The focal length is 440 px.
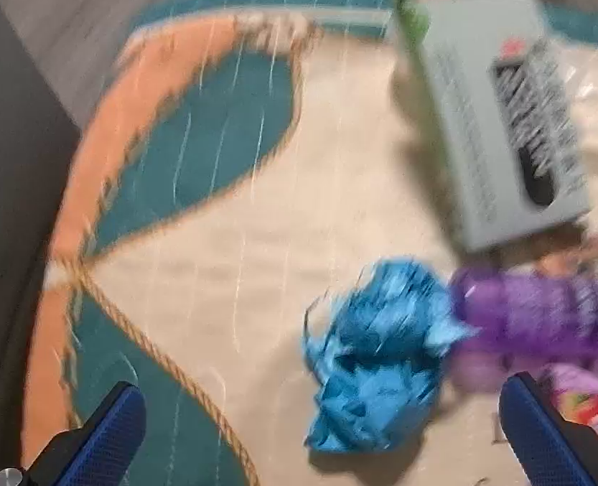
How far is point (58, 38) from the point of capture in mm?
654

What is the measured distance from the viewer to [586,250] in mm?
179

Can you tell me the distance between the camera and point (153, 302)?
7.02 inches

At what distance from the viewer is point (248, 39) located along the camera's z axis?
0.234m

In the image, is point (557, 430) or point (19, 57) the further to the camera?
point (19, 57)

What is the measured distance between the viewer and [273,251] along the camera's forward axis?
0.187m

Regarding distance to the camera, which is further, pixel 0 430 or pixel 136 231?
pixel 0 430

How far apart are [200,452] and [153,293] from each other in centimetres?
6.9

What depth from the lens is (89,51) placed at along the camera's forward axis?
0.622 m

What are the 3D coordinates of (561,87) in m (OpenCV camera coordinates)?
(0.117, -0.072, 0.164)

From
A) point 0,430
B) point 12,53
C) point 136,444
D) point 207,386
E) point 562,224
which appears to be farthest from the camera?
point 0,430

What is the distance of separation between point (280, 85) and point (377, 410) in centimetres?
17.0

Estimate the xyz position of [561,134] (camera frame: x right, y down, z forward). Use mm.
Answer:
(115, -49, 166)

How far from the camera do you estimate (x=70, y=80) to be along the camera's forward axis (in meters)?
0.596

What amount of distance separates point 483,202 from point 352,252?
0.191 ft

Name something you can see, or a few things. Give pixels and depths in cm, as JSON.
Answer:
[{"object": "crumpled blue paper ball", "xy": [370, 360], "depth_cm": 14.5}, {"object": "purple bottle", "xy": [548, 313], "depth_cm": 13.8}, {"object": "grey box", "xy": [497, 122], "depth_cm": 16.1}]

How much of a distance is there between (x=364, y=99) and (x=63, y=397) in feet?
0.661

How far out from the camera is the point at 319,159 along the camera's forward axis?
20.6 cm
